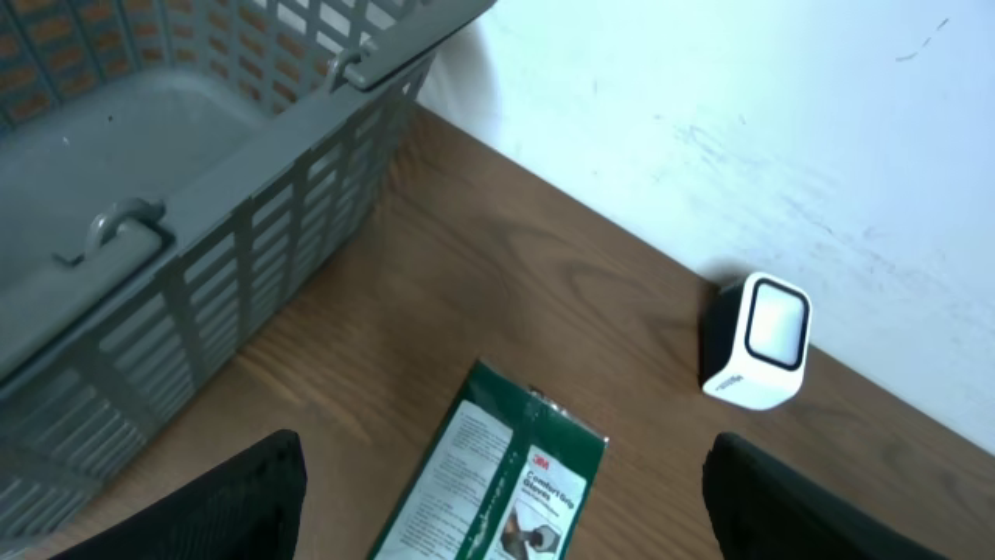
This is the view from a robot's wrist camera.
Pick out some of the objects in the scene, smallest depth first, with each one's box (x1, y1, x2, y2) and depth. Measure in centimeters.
1. green glove package: [370, 362, 608, 560]; 41.3 cm
2. gray plastic basket: [0, 0, 493, 557]; 41.6 cm
3. black and white device: [700, 272, 812, 411]; 50.5 cm

